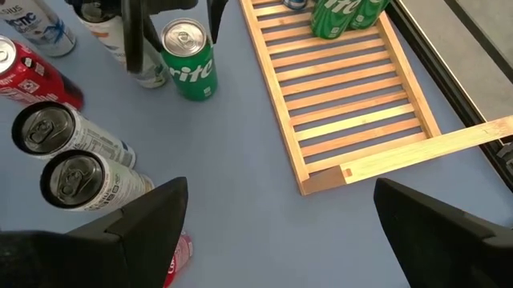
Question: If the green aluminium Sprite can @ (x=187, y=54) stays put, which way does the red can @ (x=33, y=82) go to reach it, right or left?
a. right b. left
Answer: a.

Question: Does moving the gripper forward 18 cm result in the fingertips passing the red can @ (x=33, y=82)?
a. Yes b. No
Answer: b.

